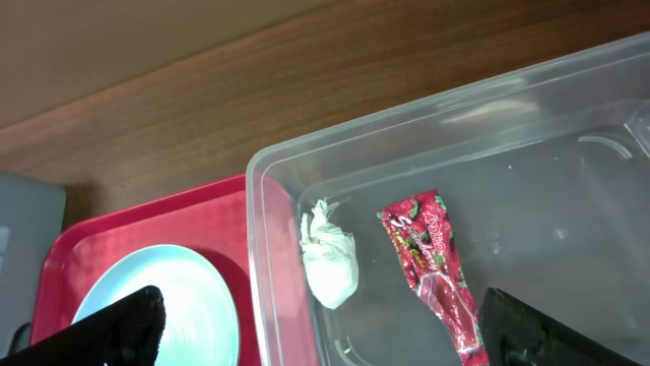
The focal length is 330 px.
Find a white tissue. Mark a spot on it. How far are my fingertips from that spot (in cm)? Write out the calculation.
Where the fingertips would meet: pixel (321, 303), depth ~ 9.5 cm
White tissue: pixel (326, 243), depth ~ 27.5 cm
Ahead = object depth - fingertip depth = 27.5 - 9.5 = 18.0 cm
Right of the fingertips ~ 0.4 cm
Down from the fingertips ~ 1.6 cm
Distance = sqrt(ahead**2 + right**2 + down**2) = sqrt(18.0**2 + 0.4**2 + 1.6**2) = 18.1 cm
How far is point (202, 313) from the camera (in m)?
0.312
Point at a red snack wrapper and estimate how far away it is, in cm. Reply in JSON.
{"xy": [413, 219], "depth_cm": 28.2}
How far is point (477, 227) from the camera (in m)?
0.280
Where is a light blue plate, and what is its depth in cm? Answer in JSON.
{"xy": [199, 342], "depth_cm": 30.2}
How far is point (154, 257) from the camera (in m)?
0.338
